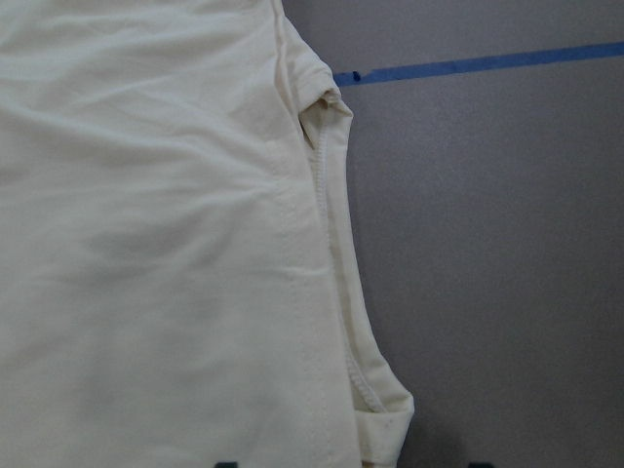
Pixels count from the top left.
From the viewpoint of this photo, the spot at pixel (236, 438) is 0.181 m away.
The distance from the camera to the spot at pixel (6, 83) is 0.262 m.
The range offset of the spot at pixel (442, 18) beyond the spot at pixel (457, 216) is 0.059 m.
